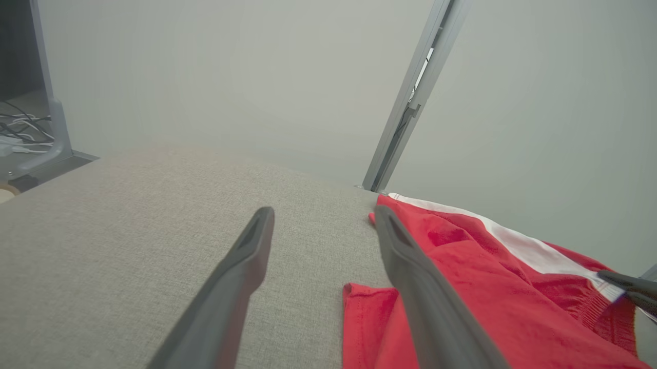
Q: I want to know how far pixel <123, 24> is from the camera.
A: Around 59.0 centimetres.
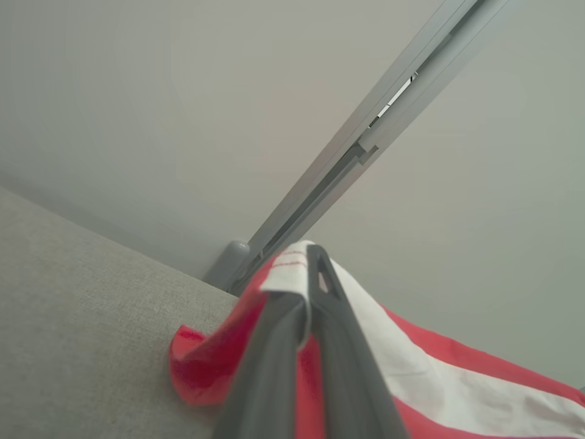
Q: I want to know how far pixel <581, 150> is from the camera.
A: Around 42.4 centimetres.
